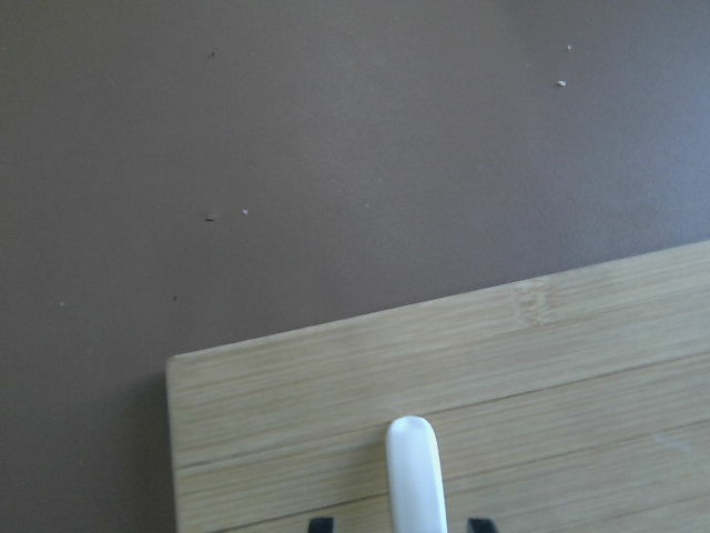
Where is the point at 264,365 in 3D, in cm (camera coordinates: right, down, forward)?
(-3.5, 3.8, 19.4)

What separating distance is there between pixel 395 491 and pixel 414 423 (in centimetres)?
2.3

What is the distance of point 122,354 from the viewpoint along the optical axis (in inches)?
8.47

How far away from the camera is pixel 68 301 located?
225mm

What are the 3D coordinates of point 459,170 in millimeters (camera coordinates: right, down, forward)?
(49, -44, 241)

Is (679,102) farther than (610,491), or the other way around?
(679,102)

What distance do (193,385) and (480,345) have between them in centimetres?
10.9

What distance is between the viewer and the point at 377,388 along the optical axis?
18.9 cm

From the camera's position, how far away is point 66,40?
27.8cm

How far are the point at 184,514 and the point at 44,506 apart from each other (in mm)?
63

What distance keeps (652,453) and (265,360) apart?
0.142m

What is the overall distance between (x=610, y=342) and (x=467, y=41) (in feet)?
0.553

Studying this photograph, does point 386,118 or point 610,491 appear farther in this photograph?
point 386,118

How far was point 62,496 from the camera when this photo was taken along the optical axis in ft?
0.642

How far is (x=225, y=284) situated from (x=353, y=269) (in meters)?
0.056

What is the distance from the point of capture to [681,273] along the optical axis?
0.202 metres

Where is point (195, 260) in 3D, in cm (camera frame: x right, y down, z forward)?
(-7.2, -0.2, 22.9)

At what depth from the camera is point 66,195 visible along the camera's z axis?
244 mm

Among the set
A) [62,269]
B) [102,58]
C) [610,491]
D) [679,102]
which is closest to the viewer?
[610,491]

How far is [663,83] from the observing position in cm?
25.4

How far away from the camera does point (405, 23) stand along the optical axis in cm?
27.4

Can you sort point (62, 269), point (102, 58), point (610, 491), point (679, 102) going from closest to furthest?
point (610, 491)
point (62, 269)
point (679, 102)
point (102, 58)

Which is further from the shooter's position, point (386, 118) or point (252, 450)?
point (386, 118)
